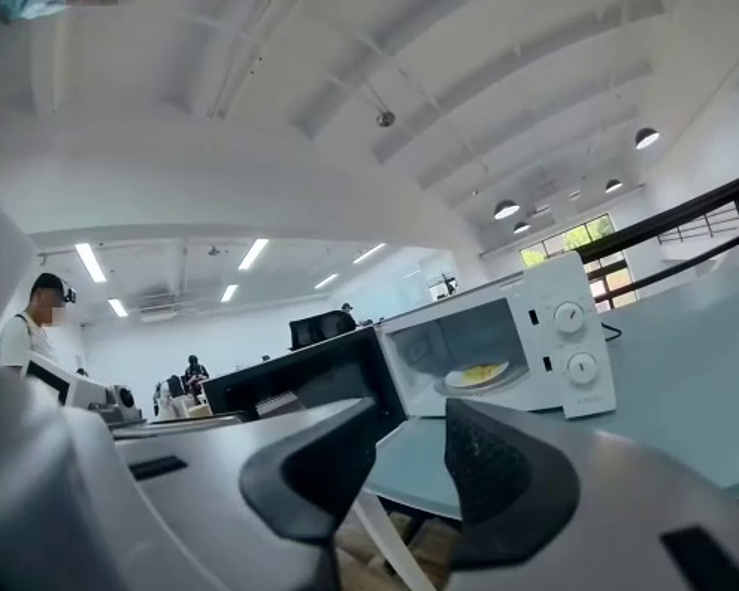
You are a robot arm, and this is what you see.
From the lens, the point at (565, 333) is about 23 cm away.
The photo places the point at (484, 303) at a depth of 34 cm.
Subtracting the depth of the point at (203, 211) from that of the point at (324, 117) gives 65 cm.
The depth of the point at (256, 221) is 202 cm.
